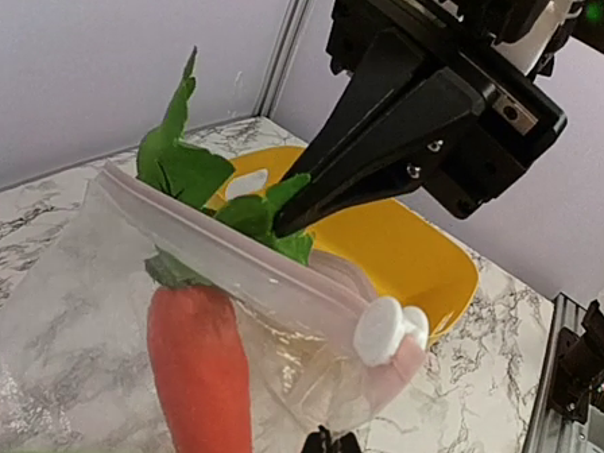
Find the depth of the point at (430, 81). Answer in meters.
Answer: It's about 0.143 m away.
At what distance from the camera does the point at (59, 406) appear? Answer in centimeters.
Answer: I'd say 32.7 cm.
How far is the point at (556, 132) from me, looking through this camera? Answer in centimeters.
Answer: The depth is 14.7 cm.
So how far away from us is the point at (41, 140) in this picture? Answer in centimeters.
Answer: Roughly 56.4 cm from the viewpoint.
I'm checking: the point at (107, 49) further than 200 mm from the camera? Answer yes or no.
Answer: Yes.
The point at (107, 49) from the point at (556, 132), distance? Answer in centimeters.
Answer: I'd say 60.4 cm.
